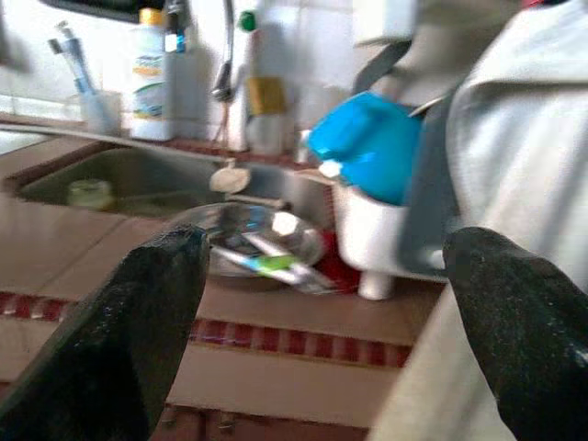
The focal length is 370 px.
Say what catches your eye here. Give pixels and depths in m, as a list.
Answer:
- green handle (271, 264): 0.276 m

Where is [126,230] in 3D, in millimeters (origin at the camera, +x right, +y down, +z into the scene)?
(-163, 13, 360)

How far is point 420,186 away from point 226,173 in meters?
0.487

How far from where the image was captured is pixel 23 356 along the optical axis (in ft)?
0.808

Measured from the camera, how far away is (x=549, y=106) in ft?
0.614

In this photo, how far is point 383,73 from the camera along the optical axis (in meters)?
0.624

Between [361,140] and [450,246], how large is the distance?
0.228m

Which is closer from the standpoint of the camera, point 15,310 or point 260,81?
point 15,310

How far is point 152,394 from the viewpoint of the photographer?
69 millimetres

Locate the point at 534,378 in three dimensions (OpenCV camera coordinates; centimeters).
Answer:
(4.3, 2.8, 6.5)

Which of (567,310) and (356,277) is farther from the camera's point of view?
(356,277)

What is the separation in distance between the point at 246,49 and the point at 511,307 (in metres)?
0.644

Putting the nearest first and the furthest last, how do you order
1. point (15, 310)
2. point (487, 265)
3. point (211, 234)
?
point (487, 265) → point (15, 310) → point (211, 234)

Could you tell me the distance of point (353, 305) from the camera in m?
0.286

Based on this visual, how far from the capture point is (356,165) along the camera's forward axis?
318mm

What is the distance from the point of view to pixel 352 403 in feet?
0.851

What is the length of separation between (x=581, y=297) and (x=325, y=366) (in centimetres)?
20.8

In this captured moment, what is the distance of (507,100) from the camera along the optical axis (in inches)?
7.65
